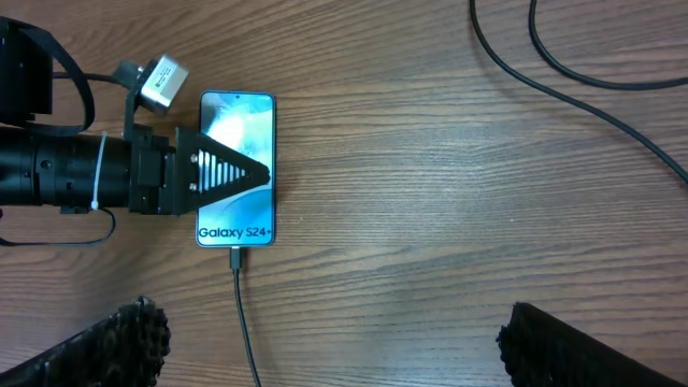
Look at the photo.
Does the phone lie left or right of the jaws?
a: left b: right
a
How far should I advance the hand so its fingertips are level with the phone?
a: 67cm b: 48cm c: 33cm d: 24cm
d
